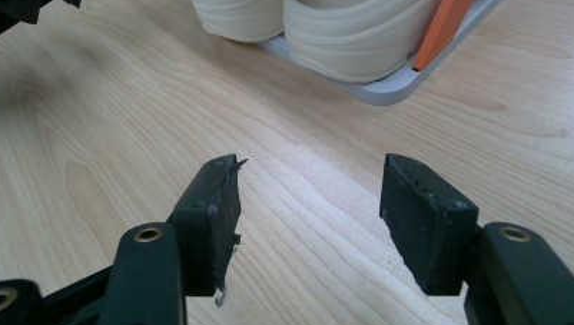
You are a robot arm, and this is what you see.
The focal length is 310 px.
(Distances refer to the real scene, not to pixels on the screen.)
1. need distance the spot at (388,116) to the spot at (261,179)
about 9.4 cm
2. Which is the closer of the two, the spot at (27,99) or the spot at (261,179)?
the spot at (261,179)
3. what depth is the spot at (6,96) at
about 33.4 cm
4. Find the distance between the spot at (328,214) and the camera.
about 18.0 cm
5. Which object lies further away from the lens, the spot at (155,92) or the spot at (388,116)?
the spot at (155,92)
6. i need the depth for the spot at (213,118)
about 24.3 cm
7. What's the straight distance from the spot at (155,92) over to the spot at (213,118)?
about 7.5 cm
